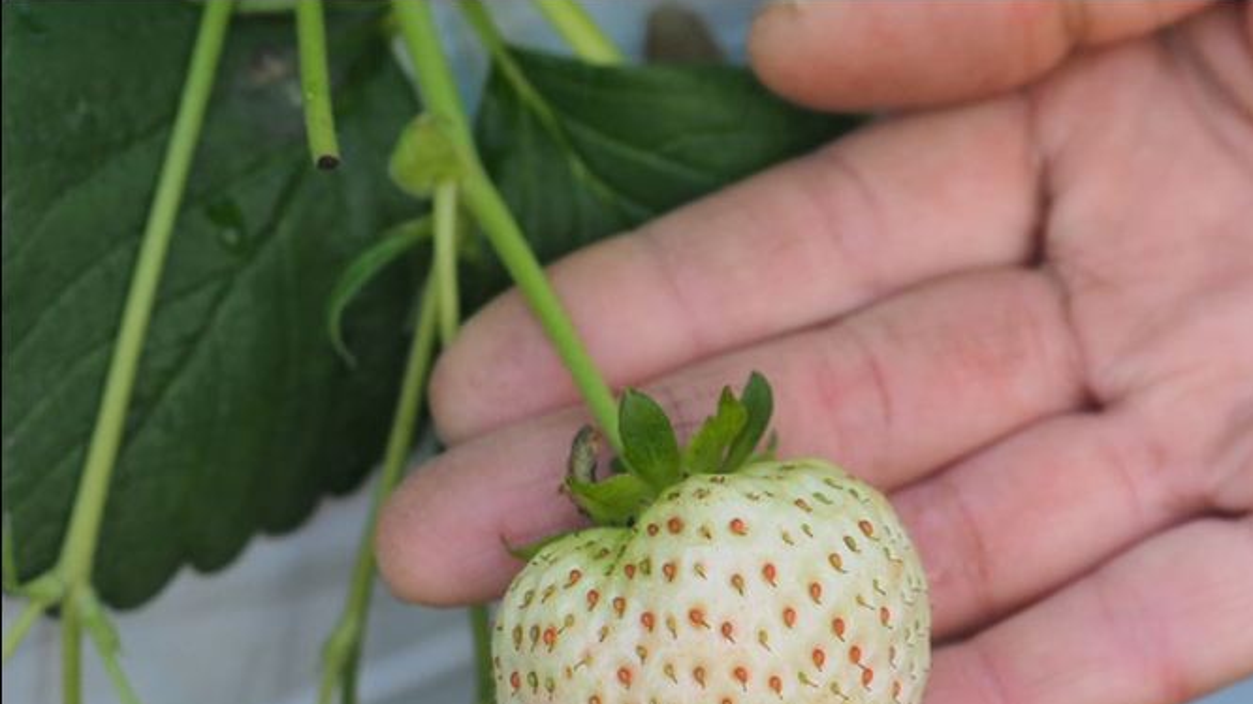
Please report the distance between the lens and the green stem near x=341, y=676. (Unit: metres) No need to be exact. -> 0.36 m.
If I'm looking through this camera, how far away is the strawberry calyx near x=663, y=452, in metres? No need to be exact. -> 0.30 m.
